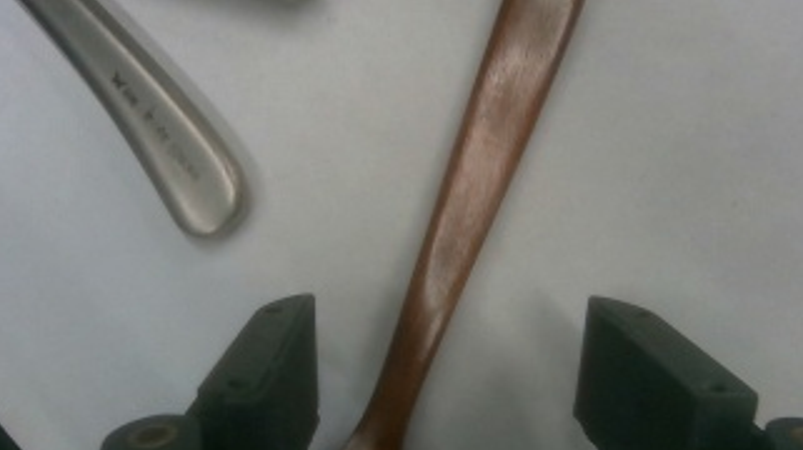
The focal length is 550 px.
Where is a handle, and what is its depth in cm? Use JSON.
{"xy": [173, 141], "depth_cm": 11.4}
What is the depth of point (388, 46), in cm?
11.7
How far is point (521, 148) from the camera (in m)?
0.110
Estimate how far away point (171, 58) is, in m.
0.119
